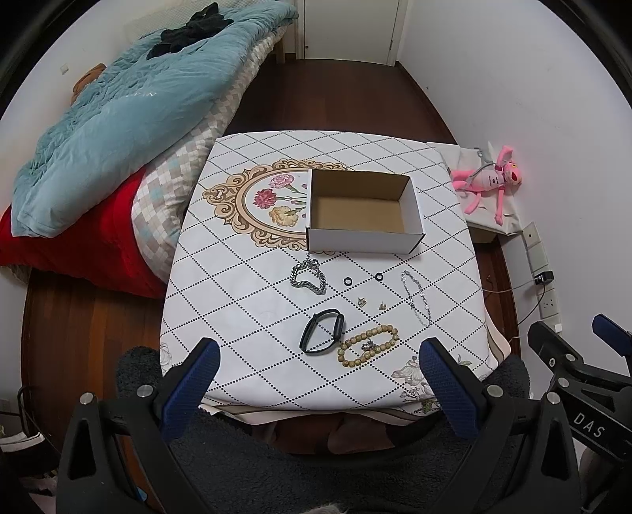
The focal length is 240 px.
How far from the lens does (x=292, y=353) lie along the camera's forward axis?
34.0 cm

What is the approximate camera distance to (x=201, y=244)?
1.316 feet

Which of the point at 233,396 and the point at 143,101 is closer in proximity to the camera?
the point at 233,396

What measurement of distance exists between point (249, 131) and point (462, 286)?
129.3 centimetres

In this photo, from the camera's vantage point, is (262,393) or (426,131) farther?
(426,131)

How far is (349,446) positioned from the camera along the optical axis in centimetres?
49.2

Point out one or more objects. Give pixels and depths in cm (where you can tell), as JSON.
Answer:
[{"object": "open white cardboard box", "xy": [363, 210], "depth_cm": 43.4}, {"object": "wooden bead bracelet", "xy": [367, 344]}, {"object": "blue duvet", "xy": [118, 107]}, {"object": "white diamond-pattern cloth", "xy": [252, 301], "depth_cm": 36.7}, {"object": "thin silver bracelet", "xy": [415, 291]}, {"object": "chunky silver chain", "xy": [307, 275]}]

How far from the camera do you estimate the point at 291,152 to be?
49.2 cm

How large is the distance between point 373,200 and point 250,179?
251 mm

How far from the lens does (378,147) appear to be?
0.51 meters

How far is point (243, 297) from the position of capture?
1.208 ft

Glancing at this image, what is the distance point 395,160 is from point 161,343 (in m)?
0.60

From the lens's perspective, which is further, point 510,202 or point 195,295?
point 510,202

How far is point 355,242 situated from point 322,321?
0.430 feet

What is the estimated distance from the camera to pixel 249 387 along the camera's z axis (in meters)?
0.32

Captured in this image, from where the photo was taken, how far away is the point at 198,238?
0.41m

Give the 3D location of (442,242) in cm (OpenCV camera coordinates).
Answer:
(23.8, -4.9, 41.7)

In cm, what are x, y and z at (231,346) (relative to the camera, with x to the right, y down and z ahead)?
(-13.2, 11.8, 33.8)
